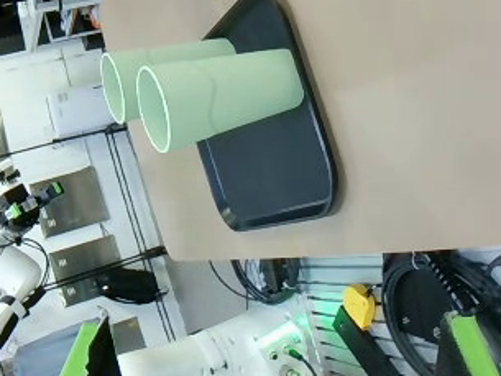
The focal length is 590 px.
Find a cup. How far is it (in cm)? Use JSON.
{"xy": [191, 99], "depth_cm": 54.6}
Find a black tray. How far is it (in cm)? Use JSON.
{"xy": [268, 168], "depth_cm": 73.7}
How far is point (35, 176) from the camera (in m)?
4.223
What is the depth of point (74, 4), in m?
3.177
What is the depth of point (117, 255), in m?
4.374
